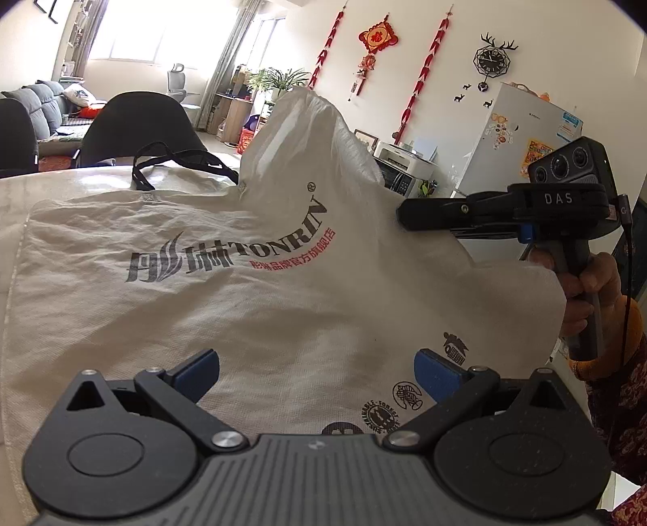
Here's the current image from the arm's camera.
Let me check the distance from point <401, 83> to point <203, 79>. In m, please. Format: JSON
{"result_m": 3.52}
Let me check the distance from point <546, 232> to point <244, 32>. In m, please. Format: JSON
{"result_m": 5.47}
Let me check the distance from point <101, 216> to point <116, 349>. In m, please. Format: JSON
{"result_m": 0.19}
